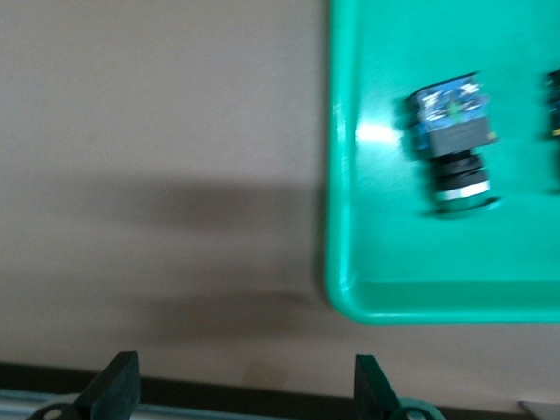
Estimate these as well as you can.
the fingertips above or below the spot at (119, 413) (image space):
above
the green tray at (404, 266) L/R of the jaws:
right
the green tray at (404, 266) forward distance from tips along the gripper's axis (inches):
3.5
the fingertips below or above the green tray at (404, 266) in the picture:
below
